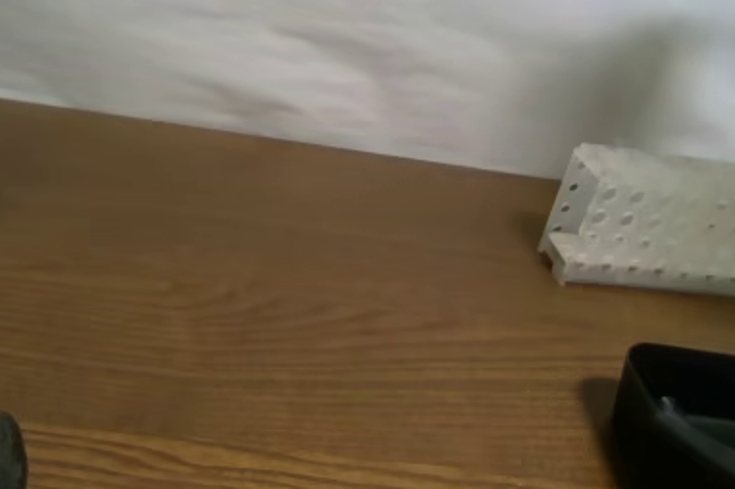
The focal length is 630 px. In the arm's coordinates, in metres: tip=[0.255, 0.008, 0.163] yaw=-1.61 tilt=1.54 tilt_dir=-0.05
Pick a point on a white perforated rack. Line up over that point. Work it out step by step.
White perforated rack: pixel (668, 222)
Going straight down, the gripper lands: below the picture
Error right in the picture ≈ 0.253 m
Error up in the picture ≈ 0.349 m
Picture right, in the arm's axes = (cos(yaw), sin(yaw)) = (cos(-1.61), sin(-1.61)) = (-0.039, -0.999)
Picture up, in the arm's axes = (-sin(yaw), cos(yaw)) = (0.999, -0.039)
Move = error right · picture right + error up · picture up = 0.253 · (-0.039, -0.999) + 0.349 · (0.999, -0.039) = (0.339, -0.266) m
Goal = tip + move = (0.255, 0.008) + (0.339, -0.266) = (0.594, -0.258) m
Distance to move = √(0.339² + (-0.266)²) = 0.431 m
Lined up before moving (within 0.02 m)? 0.431 ≥ 0.02, so no
